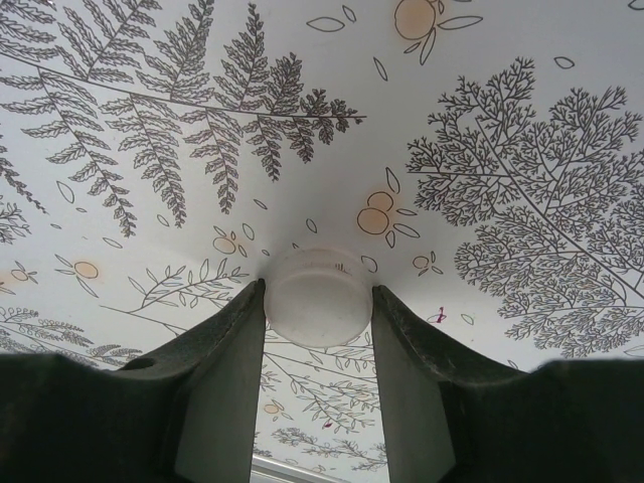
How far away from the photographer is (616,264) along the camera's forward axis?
0.14 metres

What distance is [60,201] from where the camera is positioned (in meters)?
0.13

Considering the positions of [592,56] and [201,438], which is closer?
[201,438]

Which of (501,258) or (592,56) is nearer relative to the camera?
(592,56)

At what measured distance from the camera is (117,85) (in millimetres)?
110

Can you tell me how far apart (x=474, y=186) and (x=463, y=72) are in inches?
1.37

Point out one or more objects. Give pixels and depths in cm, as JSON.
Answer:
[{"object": "whitish bottle cap", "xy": [317, 302], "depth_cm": 13.6}]

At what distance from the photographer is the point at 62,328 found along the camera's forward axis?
0.551 feet

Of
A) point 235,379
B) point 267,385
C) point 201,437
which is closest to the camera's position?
point 201,437

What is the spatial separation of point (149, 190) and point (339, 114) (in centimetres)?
6.6

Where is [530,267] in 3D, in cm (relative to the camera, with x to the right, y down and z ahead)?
(7.3, 1.0, 14.0)

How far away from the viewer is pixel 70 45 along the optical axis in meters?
0.10

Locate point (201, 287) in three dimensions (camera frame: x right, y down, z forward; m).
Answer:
(-0.047, 0.018, 0.151)

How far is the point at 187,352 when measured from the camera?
81 millimetres

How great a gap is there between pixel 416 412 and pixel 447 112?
0.258ft

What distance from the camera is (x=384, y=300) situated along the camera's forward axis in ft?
0.41

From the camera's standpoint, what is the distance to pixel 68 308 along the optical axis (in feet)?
0.53

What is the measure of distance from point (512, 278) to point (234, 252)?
0.10 meters
